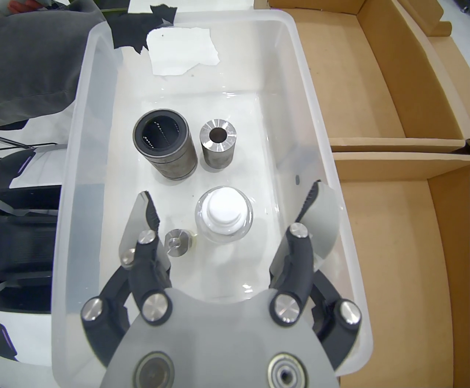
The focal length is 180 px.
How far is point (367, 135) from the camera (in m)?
0.239
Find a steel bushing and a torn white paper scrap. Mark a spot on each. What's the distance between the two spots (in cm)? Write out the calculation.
Steel bushing: at (218, 144), depth ≈ 17.8 cm
Torn white paper scrap: at (181, 51), depth ≈ 18.7 cm
Offset across the image ≈ 11.4 cm
Depth offset = 18.7 − 17.8 = 0.9 cm
Distance = √(offset across the image² + depth offset²) = √(11.4² + 0.9²) = 11.4 cm
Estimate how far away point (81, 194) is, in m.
0.126
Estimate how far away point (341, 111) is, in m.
0.248
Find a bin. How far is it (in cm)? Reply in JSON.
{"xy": [315, 121], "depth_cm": 13.5}
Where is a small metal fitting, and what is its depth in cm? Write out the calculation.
Position in the image: (175, 243)
Edge pixels: (178, 229), (178, 257)
Apparent span = 257 − 229 = 28 px
Physical span ≈ 2.4 cm
Distance = focal length × physical span ÷ apparent span = 180 × 2.4 ÷ 28 = 15.4 cm
